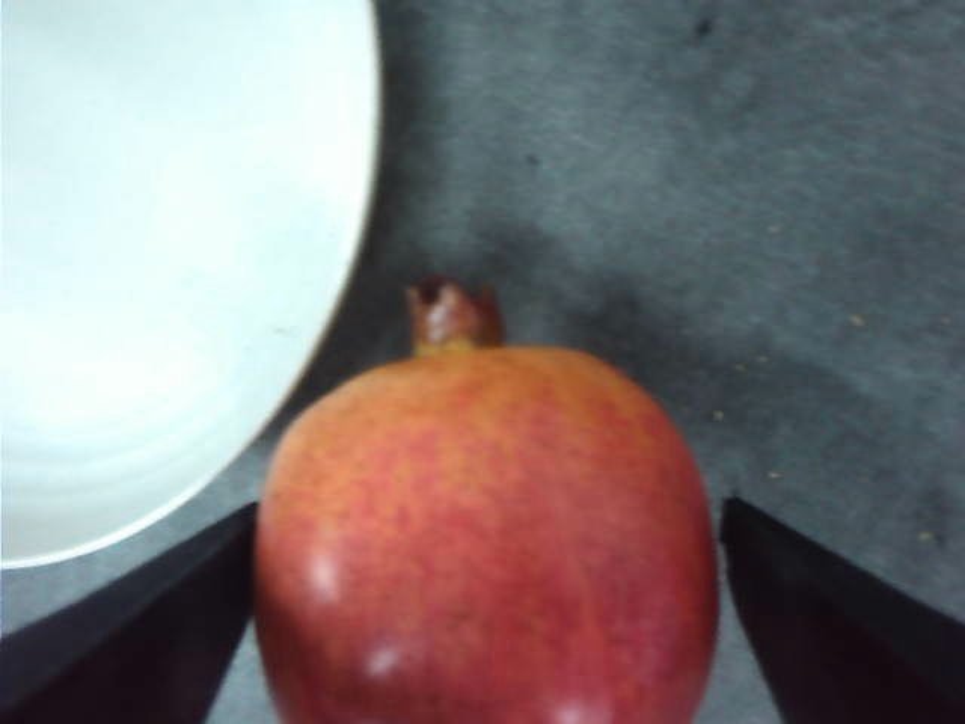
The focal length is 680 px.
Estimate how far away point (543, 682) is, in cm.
8.1
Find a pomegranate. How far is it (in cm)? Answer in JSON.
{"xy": [484, 549], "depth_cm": 8.4}
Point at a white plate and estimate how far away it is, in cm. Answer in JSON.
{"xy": [189, 139], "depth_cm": 16.0}
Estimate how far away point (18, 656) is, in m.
0.075
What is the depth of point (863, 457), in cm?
14.1
